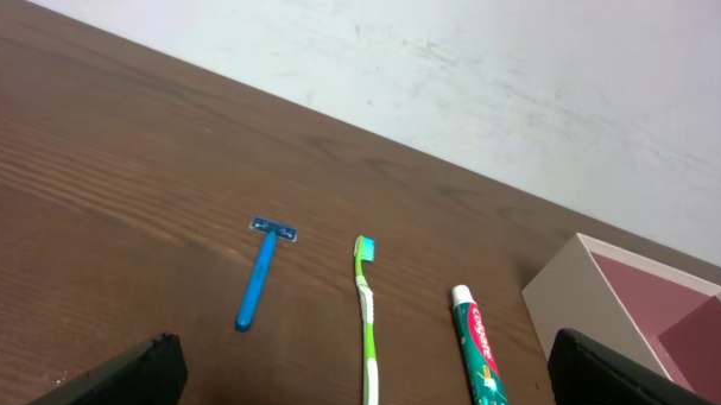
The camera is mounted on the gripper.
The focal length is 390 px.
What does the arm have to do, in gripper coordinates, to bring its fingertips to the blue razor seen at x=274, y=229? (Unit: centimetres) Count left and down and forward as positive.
7.7, 9.8, 24.4

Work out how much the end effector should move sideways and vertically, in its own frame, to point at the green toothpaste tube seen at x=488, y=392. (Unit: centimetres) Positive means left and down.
-9.8, 17.4

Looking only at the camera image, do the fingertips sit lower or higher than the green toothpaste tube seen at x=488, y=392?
Higher.

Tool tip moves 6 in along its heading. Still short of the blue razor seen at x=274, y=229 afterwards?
Yep.

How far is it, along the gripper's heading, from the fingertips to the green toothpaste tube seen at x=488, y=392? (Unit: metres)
0.129

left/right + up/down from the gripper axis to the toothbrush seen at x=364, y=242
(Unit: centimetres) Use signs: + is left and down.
-0.6, 11.9

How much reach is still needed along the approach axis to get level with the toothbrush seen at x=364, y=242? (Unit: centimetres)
25.6

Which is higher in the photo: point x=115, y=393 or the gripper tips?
The gripper tips.

